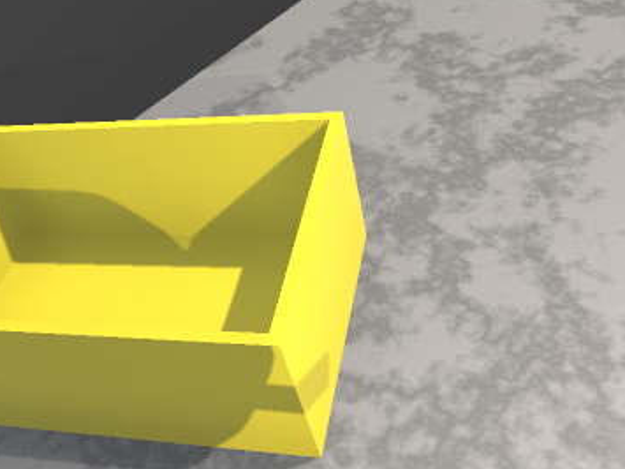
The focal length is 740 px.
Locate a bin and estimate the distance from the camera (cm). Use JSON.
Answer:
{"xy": [118, 261], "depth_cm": 39.3}

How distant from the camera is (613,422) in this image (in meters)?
0.282

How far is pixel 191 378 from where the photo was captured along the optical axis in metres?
0.268

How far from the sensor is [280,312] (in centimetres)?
25.1

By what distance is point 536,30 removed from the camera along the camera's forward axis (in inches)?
18.58

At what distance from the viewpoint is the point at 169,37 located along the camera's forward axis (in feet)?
3.037

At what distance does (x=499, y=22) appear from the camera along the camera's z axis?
0.487 m

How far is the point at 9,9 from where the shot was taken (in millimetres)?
768
